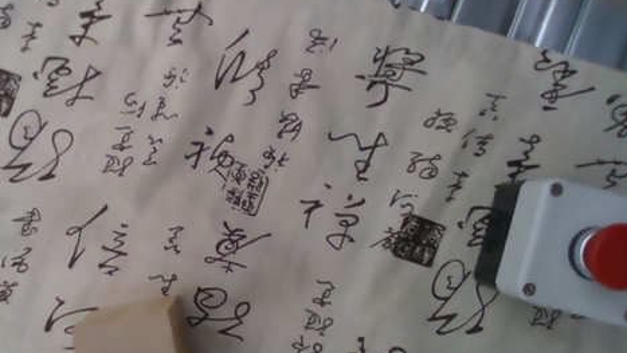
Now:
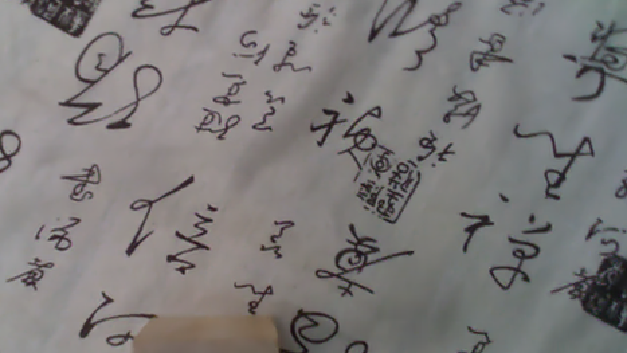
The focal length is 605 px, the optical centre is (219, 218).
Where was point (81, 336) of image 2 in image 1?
[46, 330]
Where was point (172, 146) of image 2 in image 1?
[88, 186]
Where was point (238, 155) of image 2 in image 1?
[136, 184]
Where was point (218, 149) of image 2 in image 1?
[120, 183]
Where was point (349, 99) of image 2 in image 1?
[209, 132]
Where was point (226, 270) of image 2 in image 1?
[141, 267]
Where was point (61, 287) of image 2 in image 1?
[26, 299]
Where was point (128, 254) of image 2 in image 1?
[70, 267]
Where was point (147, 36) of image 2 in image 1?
[56, 109]
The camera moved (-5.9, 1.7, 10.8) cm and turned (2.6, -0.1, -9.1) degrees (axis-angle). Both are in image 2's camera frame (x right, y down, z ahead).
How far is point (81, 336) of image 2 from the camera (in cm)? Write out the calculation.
Match in image 1: (46, 330)
Lens distortion: small
Without the rotation = (46, 330) rotated by (-2.6, 0.1, 9.1) degrees = (28, 329)
Shift in x = 28 - 81 = -53 px
Pixels from centre = 28 - 219 = -191 px
Depth = (focal length * move right - pixels from centre * move ahead) / shift = (605 * (-5.9) - (-191) * 10.8) / (-53) = (-3569.5 - (-2062.8)) / (-53) = -1506.7 / (-53) = 28.4 cm
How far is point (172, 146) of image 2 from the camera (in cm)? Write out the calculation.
Match in image 1: (88, 186)
Lens distortion: small
Without the rotation = (88, 186) rotated by (-2.6, 0.1, 9.1) degrees = (94, 193)
Shift in x = 94 - 172 = -78 px
Pixels from centre = 94 - 219 = -125 px
Depth = (focal length * move right - pixels from centre * move ahead) / shift = (605 * (-5.9) - (-125) * 10.8) / (-78) = (-3569.5 - (-1350)) / (-78) = -2219.5 / (-78) = 28.5 cm
